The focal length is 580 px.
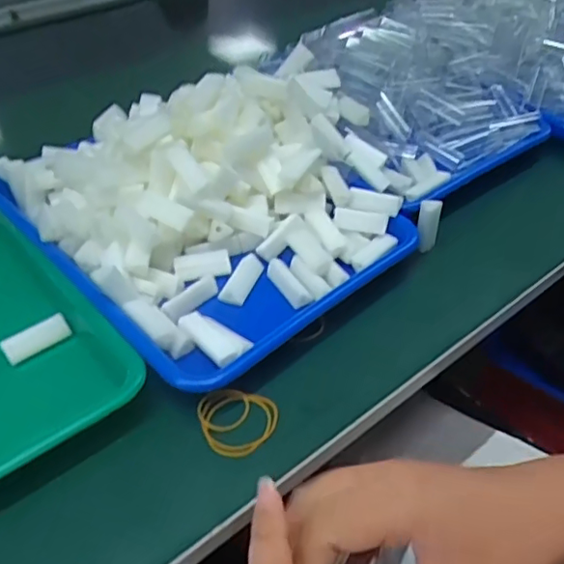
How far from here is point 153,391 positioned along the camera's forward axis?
40.0 centimetres

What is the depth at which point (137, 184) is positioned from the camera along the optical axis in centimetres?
49.6

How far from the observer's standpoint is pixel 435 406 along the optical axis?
0.58 metres

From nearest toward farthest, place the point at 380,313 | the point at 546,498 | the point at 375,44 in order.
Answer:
the point at 546,498 < the point at 380,313 < the point at 375,44

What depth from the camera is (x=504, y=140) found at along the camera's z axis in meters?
0.59

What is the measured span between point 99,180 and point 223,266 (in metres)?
0.12

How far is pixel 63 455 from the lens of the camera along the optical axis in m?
0.38

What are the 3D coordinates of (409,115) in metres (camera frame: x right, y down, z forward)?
(0.136, -0.176, 0.614)

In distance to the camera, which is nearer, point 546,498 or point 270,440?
point 546,498

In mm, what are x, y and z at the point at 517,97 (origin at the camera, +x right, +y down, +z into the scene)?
(258, -202, 628)

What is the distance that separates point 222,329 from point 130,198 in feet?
0.46

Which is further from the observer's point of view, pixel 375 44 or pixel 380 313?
pixel 375 44

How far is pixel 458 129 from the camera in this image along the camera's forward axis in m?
0.60

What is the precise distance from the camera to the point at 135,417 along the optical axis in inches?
15.41

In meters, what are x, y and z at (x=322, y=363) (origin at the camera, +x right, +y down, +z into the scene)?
(0.030, 0.062, 0.434)

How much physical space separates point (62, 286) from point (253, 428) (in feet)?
0.62

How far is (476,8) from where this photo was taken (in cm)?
64.3

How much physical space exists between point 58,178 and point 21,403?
19.3 centimetres

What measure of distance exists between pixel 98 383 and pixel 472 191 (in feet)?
1.26

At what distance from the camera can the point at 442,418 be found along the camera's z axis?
0.57 metres

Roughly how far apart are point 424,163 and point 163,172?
0.864 ft

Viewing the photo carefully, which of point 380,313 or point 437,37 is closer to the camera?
point 380,313

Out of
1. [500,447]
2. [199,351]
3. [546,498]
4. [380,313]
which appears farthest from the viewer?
[500,447]
